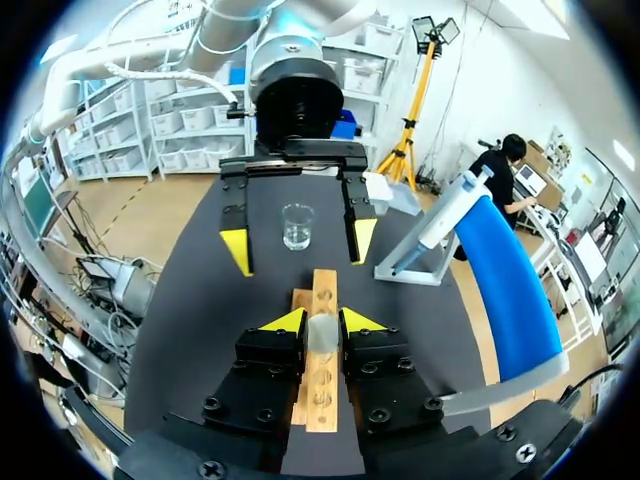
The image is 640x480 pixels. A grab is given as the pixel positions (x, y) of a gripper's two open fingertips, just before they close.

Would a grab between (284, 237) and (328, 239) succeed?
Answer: No

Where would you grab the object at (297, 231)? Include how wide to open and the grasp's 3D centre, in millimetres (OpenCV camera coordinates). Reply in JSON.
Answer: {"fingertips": [[277, 224], [316, 225]], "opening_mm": 82, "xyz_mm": [-56, -18, 443]}

